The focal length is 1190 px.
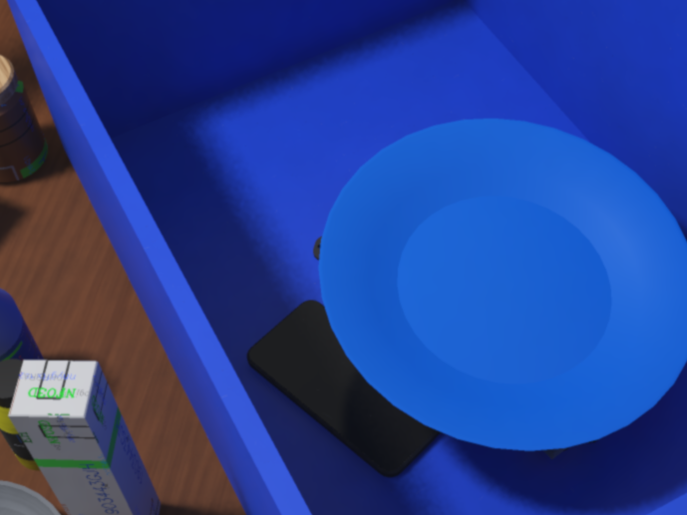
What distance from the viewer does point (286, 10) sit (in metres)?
1.014

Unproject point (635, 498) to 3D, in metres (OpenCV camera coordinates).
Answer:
(0.195, 0.161, 0.791)

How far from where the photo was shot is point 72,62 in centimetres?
94.9

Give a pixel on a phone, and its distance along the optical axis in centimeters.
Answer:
(337, 390), 84.8 centimeters

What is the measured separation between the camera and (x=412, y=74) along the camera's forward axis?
3.434 ft

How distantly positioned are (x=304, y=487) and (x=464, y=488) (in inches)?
4.27

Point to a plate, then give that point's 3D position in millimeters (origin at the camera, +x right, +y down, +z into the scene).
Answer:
[509,284], at (113, 18, 809)

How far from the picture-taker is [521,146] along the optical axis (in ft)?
2.801

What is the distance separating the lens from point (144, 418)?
85.9 centimetres

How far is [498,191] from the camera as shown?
847 millimetres

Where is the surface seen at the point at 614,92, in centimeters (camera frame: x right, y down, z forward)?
(20.9, -12.7, 91.0)

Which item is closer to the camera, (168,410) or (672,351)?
(672,351)

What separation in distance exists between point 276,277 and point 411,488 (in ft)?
0.680

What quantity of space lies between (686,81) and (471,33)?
0.298 meters

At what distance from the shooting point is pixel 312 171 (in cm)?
98.6

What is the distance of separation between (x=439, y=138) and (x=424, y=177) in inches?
1.24

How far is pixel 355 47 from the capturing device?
107.3 centimetres

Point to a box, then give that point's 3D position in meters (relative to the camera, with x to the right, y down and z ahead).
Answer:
[85, 450], at (-0.147, 0.110, 0.682)
